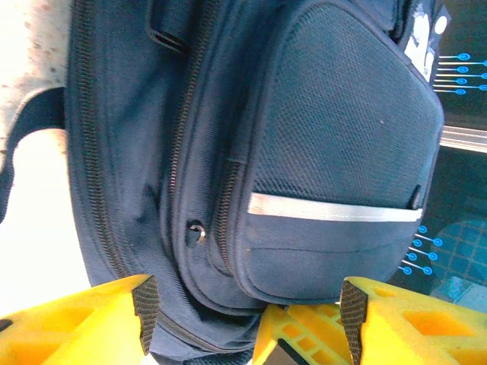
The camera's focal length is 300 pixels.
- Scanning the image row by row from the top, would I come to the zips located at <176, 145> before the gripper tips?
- yes
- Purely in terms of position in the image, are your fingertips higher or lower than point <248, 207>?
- lower
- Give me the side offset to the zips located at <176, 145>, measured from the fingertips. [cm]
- left 3.3 centimetres
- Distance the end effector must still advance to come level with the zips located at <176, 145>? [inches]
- 2.3 inches
